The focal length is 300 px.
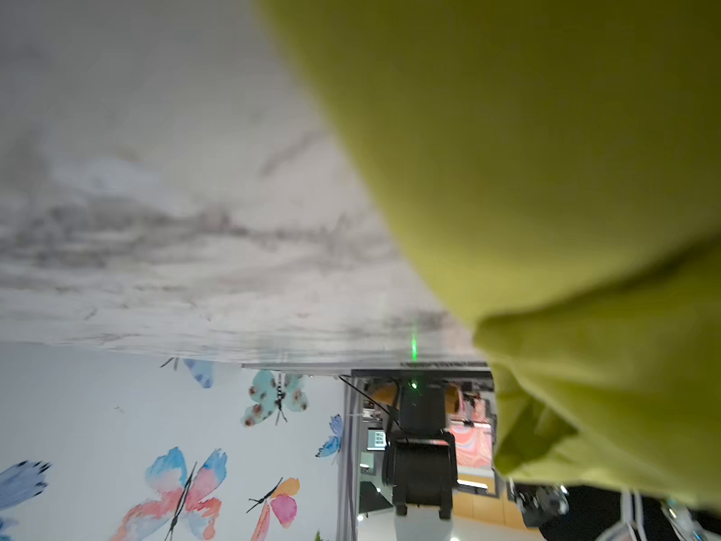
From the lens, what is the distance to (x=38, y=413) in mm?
383

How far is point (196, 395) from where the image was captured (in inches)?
21.32

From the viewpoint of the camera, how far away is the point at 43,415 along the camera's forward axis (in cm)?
38.7

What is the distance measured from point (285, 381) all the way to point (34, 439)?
37.2 cm

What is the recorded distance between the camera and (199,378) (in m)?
0.544

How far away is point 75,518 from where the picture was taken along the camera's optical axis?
402 millimetres

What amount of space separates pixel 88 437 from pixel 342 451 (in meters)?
0.538

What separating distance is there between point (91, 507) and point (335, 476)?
0.500 m

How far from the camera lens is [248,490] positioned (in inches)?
23.90

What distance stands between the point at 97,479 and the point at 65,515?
3.9 centimetres

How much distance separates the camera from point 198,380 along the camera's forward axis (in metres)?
0.543

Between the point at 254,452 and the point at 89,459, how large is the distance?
0.892 feet

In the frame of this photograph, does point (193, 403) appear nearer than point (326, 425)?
Yes

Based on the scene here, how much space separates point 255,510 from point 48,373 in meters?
0.433

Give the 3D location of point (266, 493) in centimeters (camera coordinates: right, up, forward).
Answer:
(-19.1, -42.8, 63.3)

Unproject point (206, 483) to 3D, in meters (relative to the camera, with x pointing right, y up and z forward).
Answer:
(-0.267, -0.348, 0.545)

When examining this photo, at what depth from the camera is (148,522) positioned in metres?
0.467

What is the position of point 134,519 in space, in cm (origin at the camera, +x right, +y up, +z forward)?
(-32.3, -33.4, 45.4)

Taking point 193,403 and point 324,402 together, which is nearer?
point 193,403

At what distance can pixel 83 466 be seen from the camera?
0.414 meters
